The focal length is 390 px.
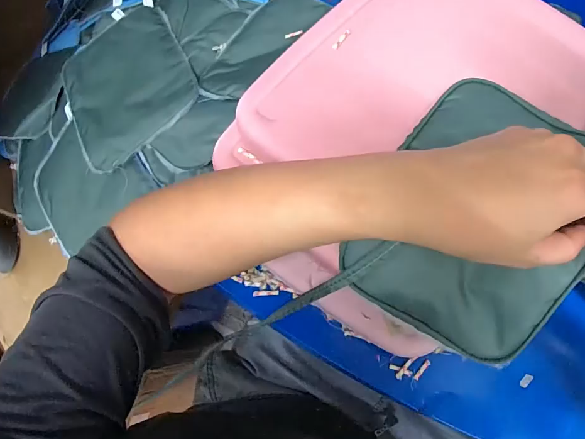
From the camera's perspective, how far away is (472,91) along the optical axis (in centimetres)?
28.0

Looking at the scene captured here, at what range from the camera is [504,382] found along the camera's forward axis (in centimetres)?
33.5

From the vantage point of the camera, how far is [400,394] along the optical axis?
358 mm

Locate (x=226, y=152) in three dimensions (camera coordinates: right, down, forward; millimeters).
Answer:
(-61, -58, 340)

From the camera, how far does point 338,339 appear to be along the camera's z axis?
0.389 meters

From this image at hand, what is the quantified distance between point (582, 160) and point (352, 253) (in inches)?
6.82

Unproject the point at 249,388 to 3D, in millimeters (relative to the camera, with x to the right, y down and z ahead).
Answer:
(-65, 205, 451)

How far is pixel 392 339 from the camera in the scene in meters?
0.327

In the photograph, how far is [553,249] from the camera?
184 millimetres

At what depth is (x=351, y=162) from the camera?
0.677ft

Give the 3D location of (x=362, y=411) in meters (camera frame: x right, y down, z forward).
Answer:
(0.074, 0.237, 0.433)

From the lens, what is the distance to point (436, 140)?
0.875ft

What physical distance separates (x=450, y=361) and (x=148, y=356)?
0.942 ft

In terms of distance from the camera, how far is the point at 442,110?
0.909ft
